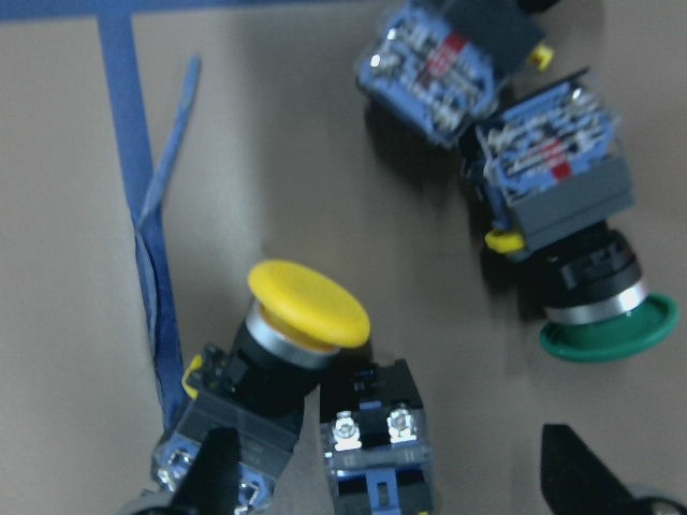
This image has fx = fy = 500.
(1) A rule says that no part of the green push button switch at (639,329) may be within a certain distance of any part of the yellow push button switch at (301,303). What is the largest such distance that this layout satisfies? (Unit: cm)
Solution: 5 centimetres
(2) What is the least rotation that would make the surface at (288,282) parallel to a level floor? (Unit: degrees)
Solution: 82 deg
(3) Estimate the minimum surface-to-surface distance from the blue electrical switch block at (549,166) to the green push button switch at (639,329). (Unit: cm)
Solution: 3 centimetres
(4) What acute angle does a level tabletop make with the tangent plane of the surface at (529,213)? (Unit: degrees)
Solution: 3 deg
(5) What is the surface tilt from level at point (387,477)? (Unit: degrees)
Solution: 10 deg
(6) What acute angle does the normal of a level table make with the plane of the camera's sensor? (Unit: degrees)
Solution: 79 deg
